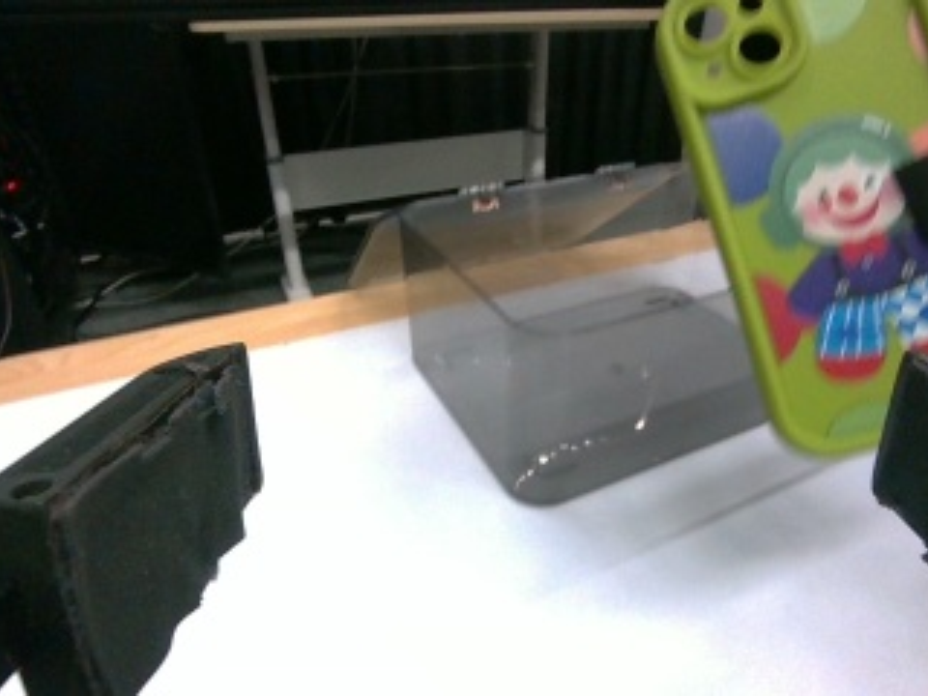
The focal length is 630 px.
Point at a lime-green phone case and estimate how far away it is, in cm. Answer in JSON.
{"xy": [816, 85], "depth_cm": 18.8}
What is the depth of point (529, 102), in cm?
185.0
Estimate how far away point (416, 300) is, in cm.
36.6
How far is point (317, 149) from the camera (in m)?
1.77
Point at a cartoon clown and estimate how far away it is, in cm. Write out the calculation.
Pixel: (885, 279)
Endpoints: (854, 121), (875, 370)
Span in pixels = sqrt((875 - 854)**2 + (370 - 121)**2) = 250 px
Actual span ~ 7.4 cm
Depth = focal length * actual span / span in pixels = 630 * 7.4 / 250 = 18.6 cm
